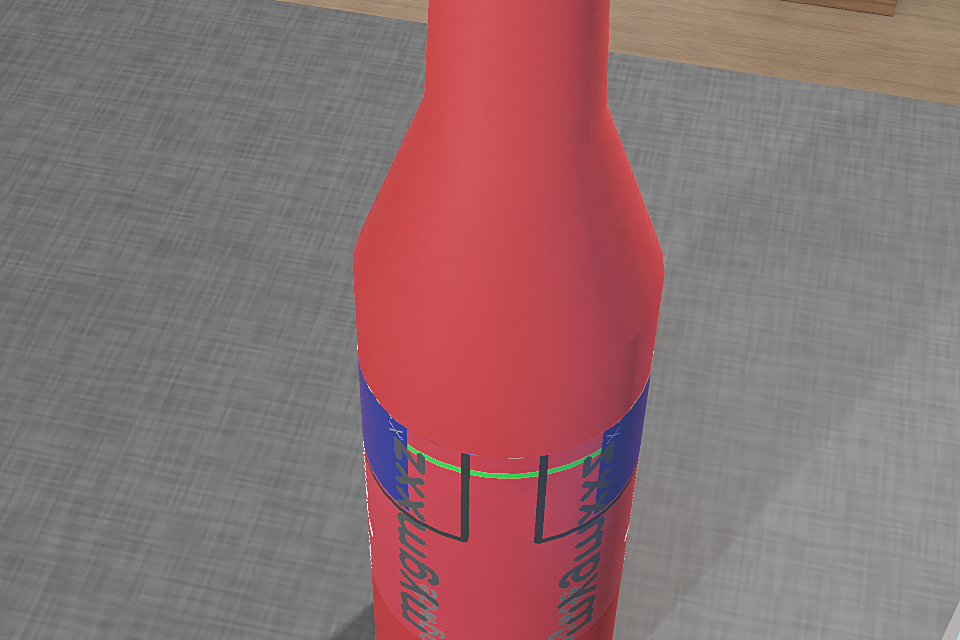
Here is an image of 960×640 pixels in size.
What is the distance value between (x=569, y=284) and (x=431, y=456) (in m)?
0.051

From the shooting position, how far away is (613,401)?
1.016ft

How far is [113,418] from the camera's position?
1.514 feet

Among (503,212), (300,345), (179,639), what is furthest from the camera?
(300,345)

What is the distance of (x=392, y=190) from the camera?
29.4 cm

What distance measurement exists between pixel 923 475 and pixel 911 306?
0.212 ft

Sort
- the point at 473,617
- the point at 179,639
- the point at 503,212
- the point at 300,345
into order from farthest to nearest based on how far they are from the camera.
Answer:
the point at 300,345 > the point at 179,639 > the point at 473,617 > the point at 503,212

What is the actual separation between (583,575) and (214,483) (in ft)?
0.446

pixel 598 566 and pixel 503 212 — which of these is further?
pixel 598 566

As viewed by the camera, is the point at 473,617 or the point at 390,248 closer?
the point at 390,248

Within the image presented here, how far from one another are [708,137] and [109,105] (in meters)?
0.203

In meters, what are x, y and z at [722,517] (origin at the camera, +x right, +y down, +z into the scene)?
(0.066, 0.054, 0.442)

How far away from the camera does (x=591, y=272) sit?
0.943 feet

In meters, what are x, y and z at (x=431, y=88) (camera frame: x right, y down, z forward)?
(-0.008, -0.039, 0.274)

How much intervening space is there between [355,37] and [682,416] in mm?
200

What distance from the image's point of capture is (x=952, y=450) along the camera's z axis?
45.8 cm

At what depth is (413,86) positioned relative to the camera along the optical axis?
56.1 centimetres

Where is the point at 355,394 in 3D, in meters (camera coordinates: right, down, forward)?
(-0.036, 0.021, 0.469)

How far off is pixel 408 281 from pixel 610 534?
87 mm

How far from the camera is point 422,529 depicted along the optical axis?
33.6cm

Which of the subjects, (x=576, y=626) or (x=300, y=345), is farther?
(x=300, y=345)

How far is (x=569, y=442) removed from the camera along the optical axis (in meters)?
0.310

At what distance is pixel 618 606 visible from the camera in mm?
422
